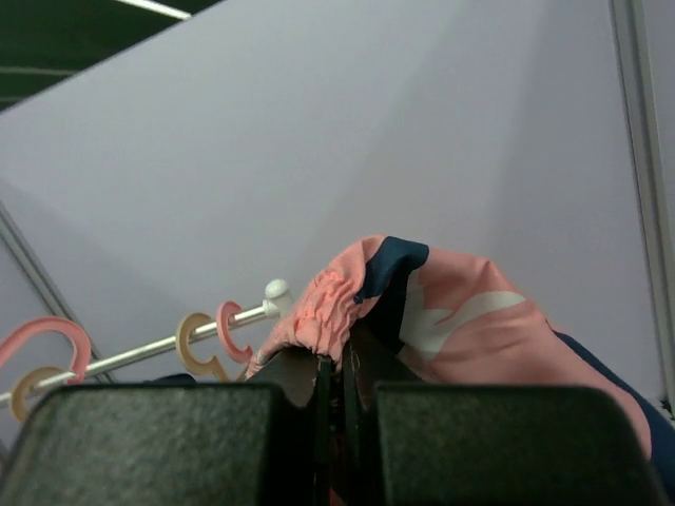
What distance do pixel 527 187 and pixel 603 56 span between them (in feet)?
0.70

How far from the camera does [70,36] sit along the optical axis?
0.73 metres

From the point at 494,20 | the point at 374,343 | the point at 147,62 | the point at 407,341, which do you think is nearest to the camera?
the point at 374,343

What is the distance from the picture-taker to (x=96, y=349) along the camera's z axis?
987mm

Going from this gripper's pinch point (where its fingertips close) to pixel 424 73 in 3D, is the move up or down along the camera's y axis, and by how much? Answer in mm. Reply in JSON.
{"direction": "up", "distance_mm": 313}

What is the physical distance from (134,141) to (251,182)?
23.6cm

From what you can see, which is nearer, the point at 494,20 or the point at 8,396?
the point at 8,396

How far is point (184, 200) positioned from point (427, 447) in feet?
2.76

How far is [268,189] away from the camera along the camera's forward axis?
2.518 ft

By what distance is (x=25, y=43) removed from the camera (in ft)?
2.46

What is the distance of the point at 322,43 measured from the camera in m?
0.66

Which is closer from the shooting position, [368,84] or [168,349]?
[168,349]

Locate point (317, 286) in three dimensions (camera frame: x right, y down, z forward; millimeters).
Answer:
(-7, 8, 115)

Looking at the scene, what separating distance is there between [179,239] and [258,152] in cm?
25.3

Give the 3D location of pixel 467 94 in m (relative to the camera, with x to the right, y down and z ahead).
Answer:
(0.201, -0.261, 0.657)

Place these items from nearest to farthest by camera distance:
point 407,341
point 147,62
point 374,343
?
point 374,343
point 407,341
point 147,62

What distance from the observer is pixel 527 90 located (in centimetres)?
64.2

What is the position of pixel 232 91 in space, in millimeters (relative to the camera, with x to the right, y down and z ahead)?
(-189, -288, 710)

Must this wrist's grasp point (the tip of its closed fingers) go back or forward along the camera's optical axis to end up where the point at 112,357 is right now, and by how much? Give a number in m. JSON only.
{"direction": "forward", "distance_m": 0.379}

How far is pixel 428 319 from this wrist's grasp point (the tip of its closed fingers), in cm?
4.3

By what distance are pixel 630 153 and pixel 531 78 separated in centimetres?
20.1

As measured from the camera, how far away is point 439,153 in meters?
0.70

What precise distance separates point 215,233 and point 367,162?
0.33 metres

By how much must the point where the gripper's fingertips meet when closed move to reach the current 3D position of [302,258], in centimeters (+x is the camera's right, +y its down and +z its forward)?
(-7.6, -1.7, 66.3)

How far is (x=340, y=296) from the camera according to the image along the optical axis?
11.2 centimetres

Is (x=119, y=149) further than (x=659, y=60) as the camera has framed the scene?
Yes

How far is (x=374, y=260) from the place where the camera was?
0.438 feet
